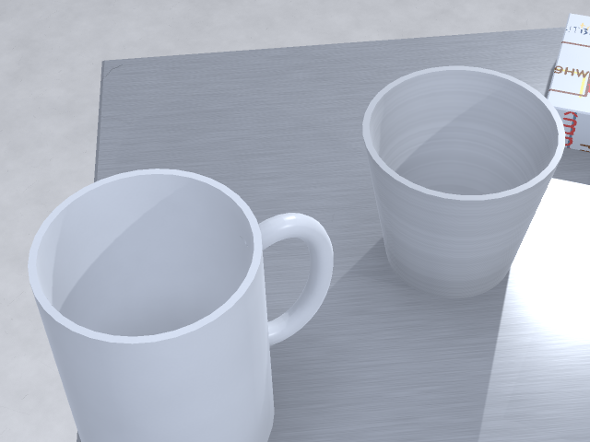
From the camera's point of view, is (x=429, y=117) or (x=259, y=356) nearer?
(x=259, y=356)

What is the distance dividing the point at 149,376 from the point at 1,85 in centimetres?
165.0

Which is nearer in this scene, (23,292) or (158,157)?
(158,157)

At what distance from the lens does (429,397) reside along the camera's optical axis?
18.61 inches

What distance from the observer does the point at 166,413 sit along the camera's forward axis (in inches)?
15.54

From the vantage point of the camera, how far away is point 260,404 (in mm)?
434

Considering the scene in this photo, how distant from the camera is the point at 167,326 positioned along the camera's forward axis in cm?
49.0

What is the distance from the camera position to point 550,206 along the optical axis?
0.55 meters

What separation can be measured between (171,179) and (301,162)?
0.17 m

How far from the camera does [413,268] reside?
501 mm

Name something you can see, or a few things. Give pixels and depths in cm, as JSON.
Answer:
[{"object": "mug", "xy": [162, 282], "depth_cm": 46.7}]

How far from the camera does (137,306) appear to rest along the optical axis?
473 millimetres

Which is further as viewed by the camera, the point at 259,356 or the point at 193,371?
the point at 259,356

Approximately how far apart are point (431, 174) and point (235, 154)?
0.11m

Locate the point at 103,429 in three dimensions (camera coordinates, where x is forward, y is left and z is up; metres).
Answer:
(0.411, 0.074, -0.081)

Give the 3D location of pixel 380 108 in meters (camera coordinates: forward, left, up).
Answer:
(0.491, -0.039, 0.052)

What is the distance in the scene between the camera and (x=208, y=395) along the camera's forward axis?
0.40m

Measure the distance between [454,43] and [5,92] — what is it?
1.41 metres
